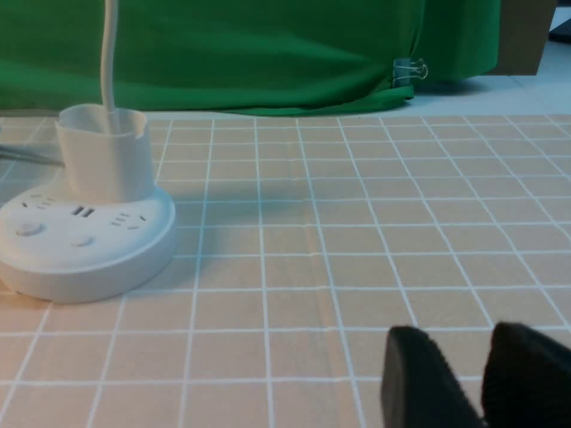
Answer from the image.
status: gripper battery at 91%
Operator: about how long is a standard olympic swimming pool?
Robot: 50 meters
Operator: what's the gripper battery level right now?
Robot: the gripper battery is at 91%.
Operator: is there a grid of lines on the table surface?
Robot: yes, the surface is covered with a grid of pale lines.
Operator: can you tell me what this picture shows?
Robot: a white round device with a cup-shaped holder sits on a tabletop with grid lines, with green cloth behind it and dark gripper fingers at the bottom right.
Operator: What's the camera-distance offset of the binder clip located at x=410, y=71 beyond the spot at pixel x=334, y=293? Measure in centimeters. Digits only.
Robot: 27.1
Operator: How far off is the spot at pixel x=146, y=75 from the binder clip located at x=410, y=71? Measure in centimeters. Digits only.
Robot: 30.9
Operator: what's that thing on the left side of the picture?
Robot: a round white base with buttons and a cup-like holder
